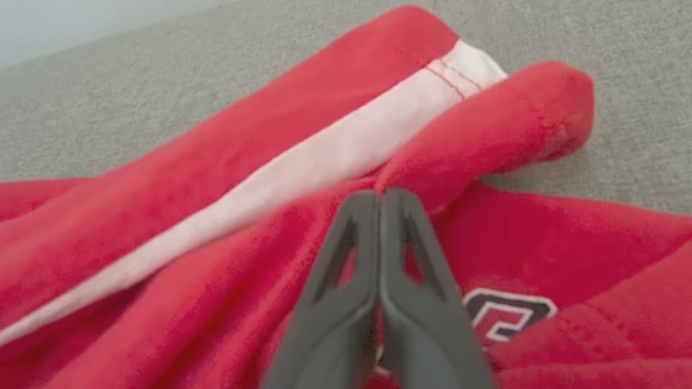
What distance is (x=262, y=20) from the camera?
0.238m

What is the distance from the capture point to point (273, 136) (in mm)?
136

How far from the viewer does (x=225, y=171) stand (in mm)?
133

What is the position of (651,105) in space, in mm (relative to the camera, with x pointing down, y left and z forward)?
(-22, -75, 141)

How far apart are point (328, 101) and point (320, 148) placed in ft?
0.052

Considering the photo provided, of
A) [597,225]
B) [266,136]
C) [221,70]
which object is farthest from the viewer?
[221,70]

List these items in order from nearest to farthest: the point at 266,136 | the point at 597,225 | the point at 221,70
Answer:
the point at 597,225 → the point at 266,136 → the point at 221,70

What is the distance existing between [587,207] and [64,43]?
47.9 centimetres

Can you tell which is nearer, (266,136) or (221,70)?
(266,136)

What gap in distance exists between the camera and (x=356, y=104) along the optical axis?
5.37 inches

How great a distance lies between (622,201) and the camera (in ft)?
0.411

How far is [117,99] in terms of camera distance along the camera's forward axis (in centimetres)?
22.0

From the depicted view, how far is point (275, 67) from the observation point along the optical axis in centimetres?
20.6

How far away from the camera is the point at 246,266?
11.8cm

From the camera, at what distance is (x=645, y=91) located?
14.4 centimetres

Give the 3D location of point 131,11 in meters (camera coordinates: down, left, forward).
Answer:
(-0.139, 0.163, 0.464)

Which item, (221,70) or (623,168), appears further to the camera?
(221,70)

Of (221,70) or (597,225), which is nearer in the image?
(597,225)

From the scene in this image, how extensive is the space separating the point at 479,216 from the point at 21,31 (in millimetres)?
477

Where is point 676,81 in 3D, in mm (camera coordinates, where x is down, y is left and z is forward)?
(-28, -83, 144)

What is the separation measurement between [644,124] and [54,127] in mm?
191
